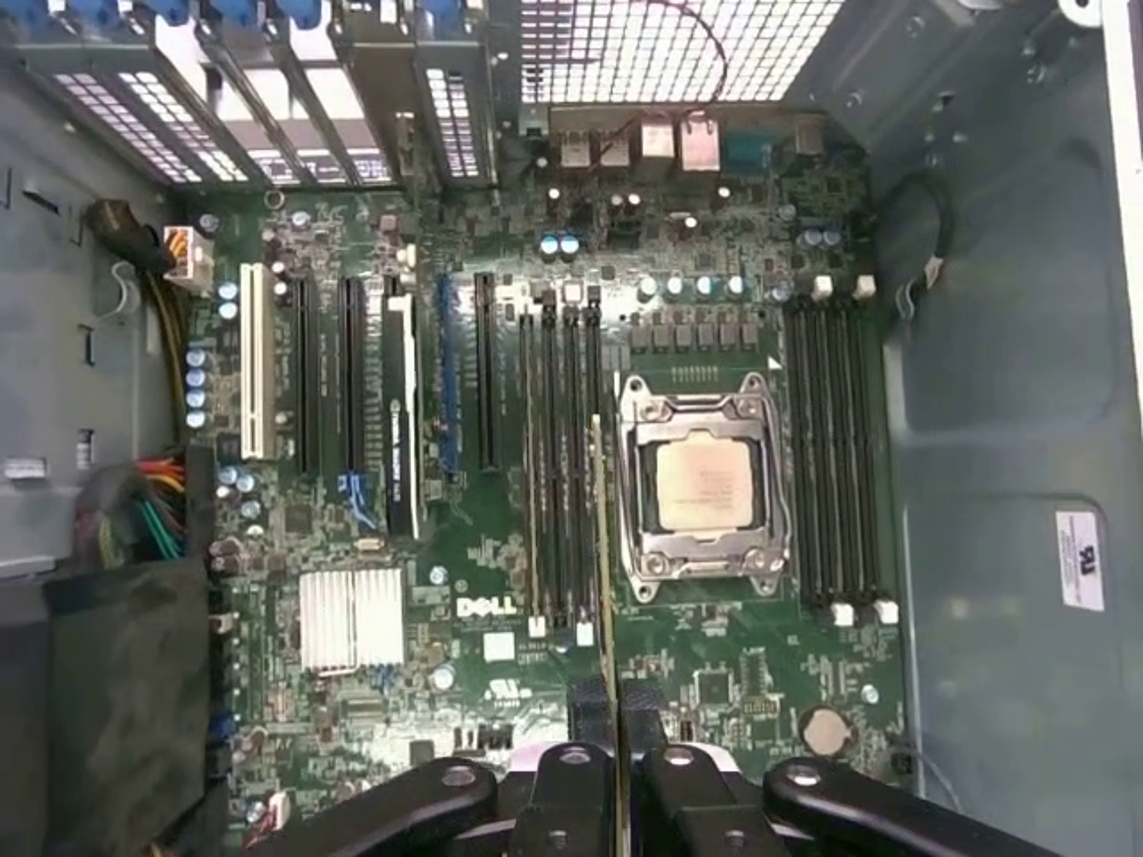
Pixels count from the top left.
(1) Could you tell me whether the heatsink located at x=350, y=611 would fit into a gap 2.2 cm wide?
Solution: Nope
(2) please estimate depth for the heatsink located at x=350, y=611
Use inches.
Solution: 12.1 in
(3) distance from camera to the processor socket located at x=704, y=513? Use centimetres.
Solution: 31.9 cm
